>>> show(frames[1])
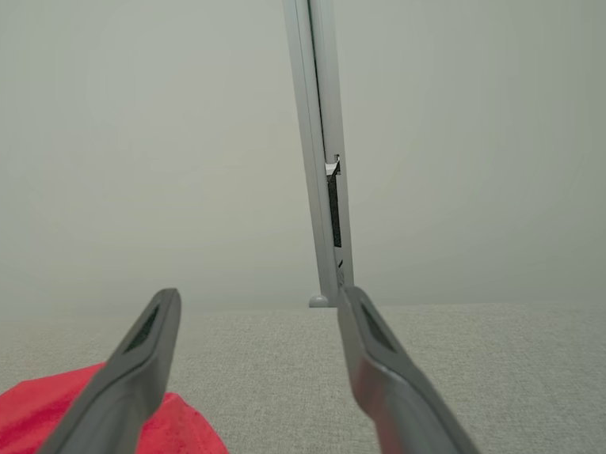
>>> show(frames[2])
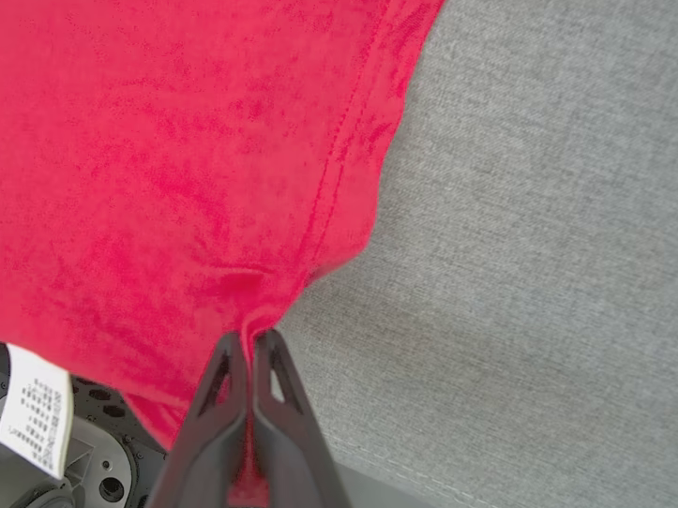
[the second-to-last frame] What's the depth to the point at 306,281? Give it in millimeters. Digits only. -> 736
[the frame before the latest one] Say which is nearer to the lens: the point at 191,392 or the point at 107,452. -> point at 107,452
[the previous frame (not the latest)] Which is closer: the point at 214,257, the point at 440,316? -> point at 440,316
